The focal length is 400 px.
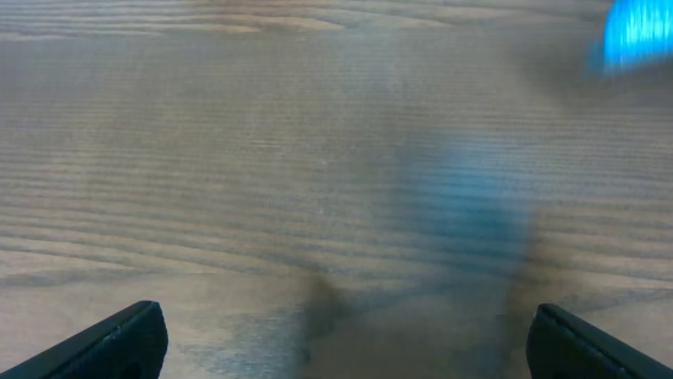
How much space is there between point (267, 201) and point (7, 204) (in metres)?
0.155

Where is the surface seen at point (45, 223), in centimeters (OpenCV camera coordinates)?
(-16.3, 1.9, 22.2)

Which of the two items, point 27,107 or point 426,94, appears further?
point 27,107

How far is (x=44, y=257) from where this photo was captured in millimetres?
212

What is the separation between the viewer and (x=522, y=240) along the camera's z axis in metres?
0.190

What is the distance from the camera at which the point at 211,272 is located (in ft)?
0.651

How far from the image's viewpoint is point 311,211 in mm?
210

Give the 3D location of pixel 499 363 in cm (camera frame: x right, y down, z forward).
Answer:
(6.8, 7.3, 16.5)

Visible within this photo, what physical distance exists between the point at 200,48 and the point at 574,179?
254 millimetres

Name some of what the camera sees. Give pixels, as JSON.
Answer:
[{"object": "blue cloth", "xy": [666, 18]}]

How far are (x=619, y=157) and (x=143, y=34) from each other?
0.326m

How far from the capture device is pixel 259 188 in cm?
22.0

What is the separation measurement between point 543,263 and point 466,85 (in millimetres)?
116

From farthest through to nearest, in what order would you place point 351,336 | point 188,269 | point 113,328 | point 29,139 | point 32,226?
point 29,139 → point 32,226 → point 188,269 → point 351,336 → point 113,328

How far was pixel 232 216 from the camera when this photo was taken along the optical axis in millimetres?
213

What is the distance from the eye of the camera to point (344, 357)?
6.81 inches

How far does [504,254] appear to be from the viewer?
0.188 meters

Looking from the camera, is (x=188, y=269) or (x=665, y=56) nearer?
(x=188, y=269)
